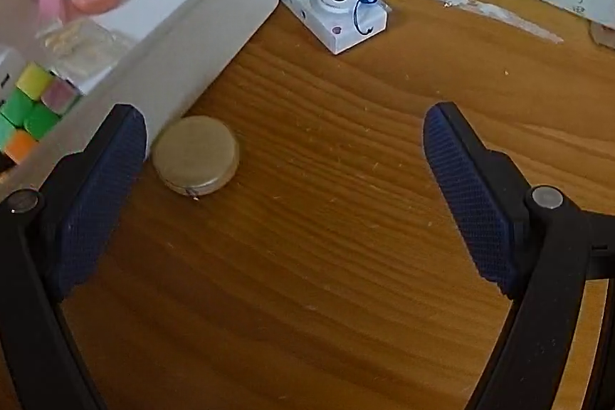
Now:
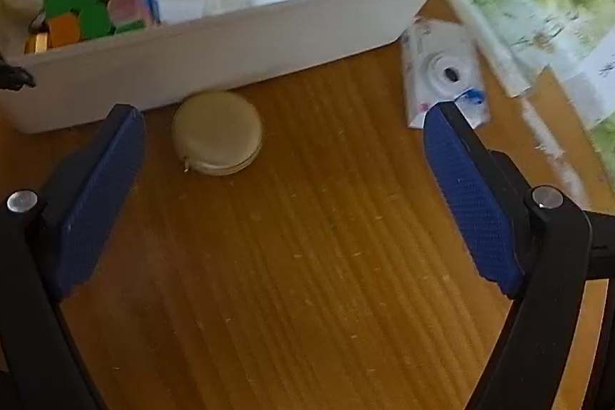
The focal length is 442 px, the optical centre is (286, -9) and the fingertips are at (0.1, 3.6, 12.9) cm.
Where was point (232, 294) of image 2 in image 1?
[314, 266]
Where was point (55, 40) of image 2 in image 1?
[18, 158]
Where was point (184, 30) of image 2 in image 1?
[110, 85]
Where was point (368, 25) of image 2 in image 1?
[249, 5]
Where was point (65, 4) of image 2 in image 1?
[8, 127]
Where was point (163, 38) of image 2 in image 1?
[100, 99]
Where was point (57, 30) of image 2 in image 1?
[14, 151]
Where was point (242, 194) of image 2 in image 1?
[252, 187]
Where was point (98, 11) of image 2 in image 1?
[39, 111]
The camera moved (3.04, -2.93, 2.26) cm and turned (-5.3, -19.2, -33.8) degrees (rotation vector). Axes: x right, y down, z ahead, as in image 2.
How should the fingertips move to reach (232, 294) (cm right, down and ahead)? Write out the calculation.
In image 1: (314, 266)
Lens distortion: too large to triangulate
Depth ≈ 19.4 cm
Right of the camera ≈ -2.9 cm
Down from the camera ≈ 16.2 cm
From the fingertips = (right, down, depth) − fingertips = (-2.9, 16.2, 19.4) − (0.1, 3.6, 12.9) = (-3.0, 12.6, 6.5) cm
Would the fingertips close on that exact spot? no
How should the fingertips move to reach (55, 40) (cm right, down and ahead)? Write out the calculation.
In image 1: (18, 158)
Lens distortion: too large to triangulate
Depth ≈ 21.1 cm
Right of the camera ≈ -12.3 cm
Down from the camera ≈ 2.6 cm
From the fingertips = (right, down, depth) − fingertips = (-12.3, 2.6, 21.1) − (0.1, 3.6, 12.9) = (-12.4, -1.0, 8.2) cm
Would the fingertips close on that exact spot? no
